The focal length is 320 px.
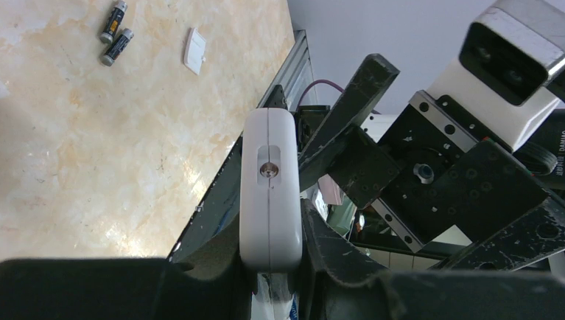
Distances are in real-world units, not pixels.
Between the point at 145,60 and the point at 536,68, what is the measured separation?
0.324 metres

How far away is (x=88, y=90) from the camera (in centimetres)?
27.3

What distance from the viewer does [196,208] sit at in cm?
43.0

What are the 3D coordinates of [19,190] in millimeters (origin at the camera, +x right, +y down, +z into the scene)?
(-193, 22, 228)

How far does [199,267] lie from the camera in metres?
0.076

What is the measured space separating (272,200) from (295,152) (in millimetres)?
18

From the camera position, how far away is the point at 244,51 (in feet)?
1.711

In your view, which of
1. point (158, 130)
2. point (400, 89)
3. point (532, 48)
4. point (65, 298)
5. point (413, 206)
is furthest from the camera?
point (400, 89)

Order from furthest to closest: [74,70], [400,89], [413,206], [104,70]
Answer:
[400,89] → [104,70] → [74,70] → [413,206]

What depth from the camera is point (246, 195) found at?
0.284ft

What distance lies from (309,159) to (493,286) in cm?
16.5

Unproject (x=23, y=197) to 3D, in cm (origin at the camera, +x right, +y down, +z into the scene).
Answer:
(-19.2, 2.8, 23.0)

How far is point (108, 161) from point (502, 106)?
311mm

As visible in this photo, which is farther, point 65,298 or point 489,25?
point 489,25

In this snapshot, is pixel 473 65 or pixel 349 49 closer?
pixel 473 65

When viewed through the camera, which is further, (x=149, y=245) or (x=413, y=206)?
(x=149, y=245)

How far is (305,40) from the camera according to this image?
789 millimetres

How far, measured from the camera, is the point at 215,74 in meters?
0.451

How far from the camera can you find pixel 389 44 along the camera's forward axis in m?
0.735

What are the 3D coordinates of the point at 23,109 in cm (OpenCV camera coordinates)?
(-18.8, -3.7, 22.8)

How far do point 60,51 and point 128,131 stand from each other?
0.299ft

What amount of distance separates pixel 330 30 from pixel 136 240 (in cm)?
63.5

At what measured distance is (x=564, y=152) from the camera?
0.663 ft
